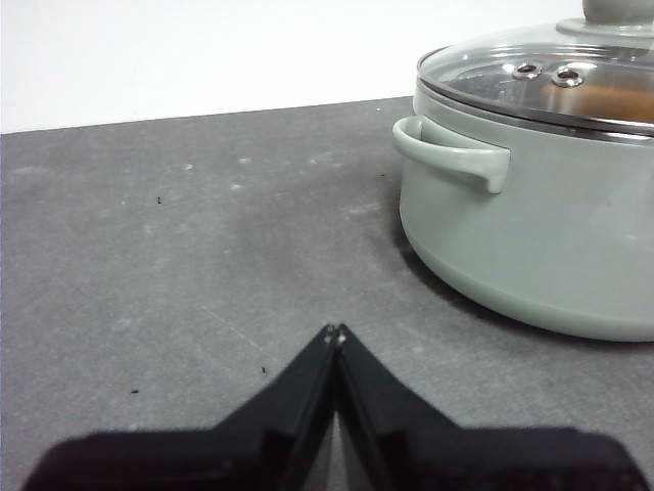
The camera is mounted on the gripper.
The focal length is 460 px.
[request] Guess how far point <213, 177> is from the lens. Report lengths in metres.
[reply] 0.513 metres
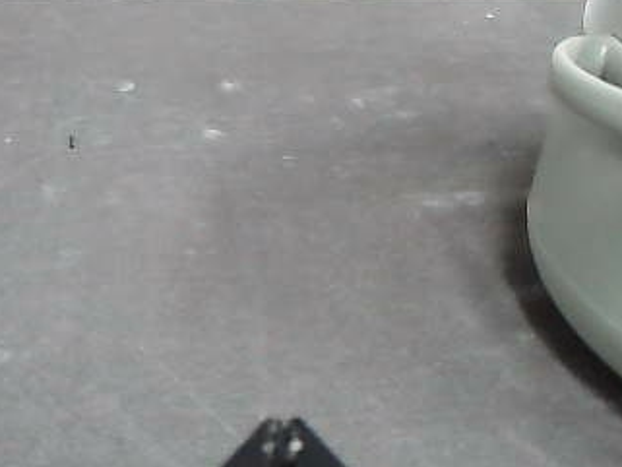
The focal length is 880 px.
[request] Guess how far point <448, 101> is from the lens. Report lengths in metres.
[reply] 0.558 metres
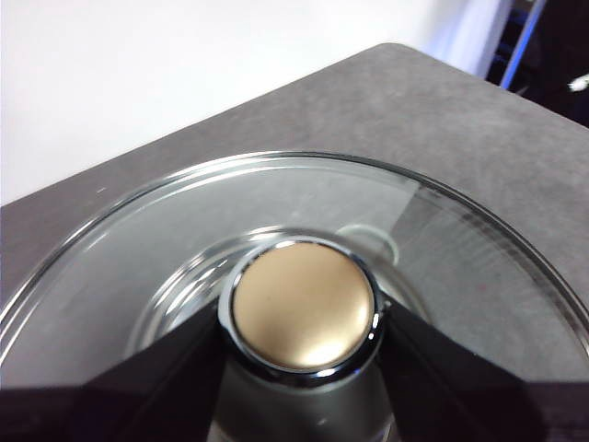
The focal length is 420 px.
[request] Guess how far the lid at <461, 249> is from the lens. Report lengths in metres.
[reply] 0.224 metres
